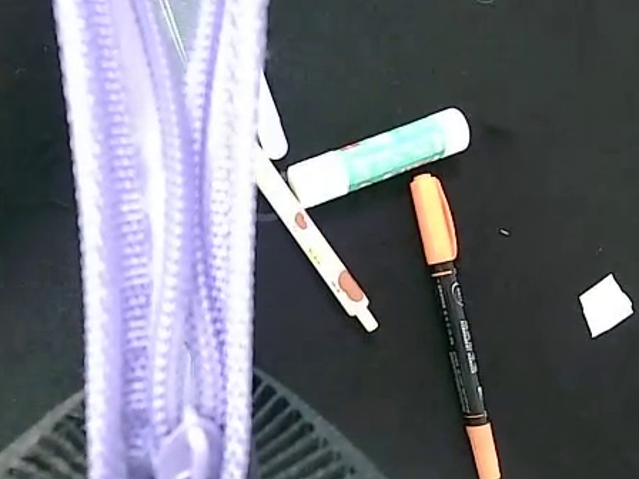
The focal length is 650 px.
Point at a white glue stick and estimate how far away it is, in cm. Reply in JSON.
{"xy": [382, 157], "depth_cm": 27.9}
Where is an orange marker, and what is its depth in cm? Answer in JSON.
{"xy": [457, 330], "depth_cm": 28.9}
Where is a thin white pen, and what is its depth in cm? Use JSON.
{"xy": [317, 241], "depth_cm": 28.4}
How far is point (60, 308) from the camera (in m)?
0.275
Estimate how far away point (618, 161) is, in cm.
30.5
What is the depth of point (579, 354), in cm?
29.9
